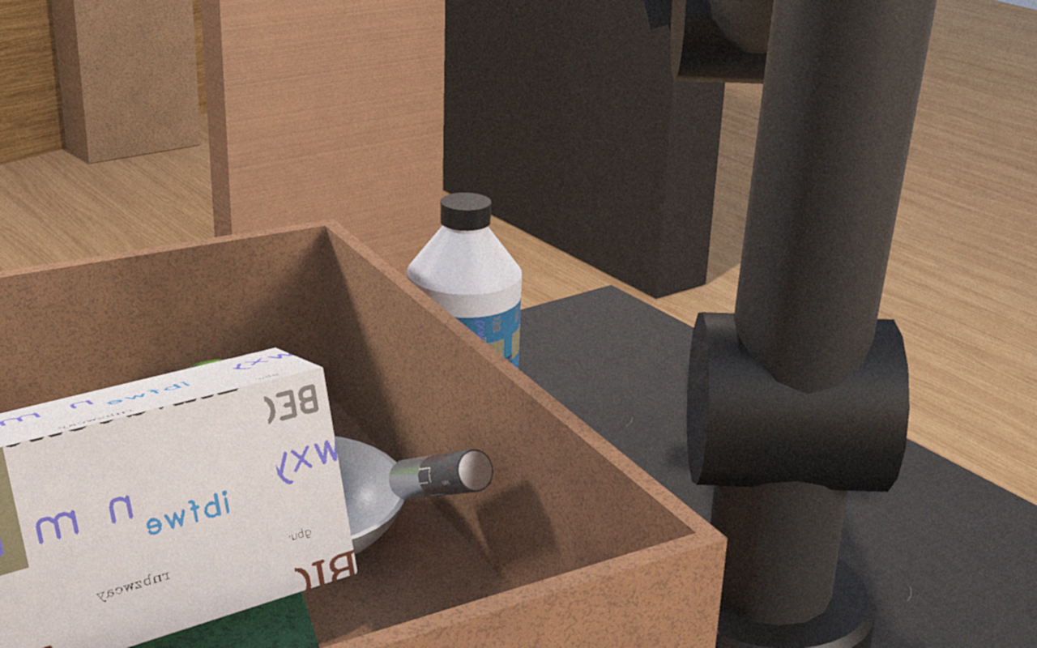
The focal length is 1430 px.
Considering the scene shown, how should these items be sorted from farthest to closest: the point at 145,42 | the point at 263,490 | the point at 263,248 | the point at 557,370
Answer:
the point at 145,42, the point at 557,370, the point at 263,248, the point at 263,490

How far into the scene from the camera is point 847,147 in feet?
1.806

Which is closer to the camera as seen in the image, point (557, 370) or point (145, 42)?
point (557, 370)

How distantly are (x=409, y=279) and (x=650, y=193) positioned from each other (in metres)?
1.852

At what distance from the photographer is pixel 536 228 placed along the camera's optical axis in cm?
298.1

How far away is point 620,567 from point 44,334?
0.412 m

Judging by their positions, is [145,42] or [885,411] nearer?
[885,411]

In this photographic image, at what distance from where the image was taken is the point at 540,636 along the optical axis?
540 millimetres

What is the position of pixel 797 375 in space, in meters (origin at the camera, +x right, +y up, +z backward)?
(0.118, -0.022, -0.606)

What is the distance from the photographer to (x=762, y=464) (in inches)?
24.37

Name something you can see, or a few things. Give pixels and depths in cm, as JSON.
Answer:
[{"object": "battery", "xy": [441, 475], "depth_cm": 70.3}]

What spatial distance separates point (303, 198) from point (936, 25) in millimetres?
3460

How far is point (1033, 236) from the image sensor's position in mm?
3107

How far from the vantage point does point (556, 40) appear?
278.4 cm

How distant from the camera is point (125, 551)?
1.986 ft

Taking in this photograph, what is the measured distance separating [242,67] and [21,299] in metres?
1.269

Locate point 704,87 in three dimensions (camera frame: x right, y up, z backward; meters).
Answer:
(0.338, 0.431, -2.594)

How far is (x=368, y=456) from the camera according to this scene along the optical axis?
798 mm
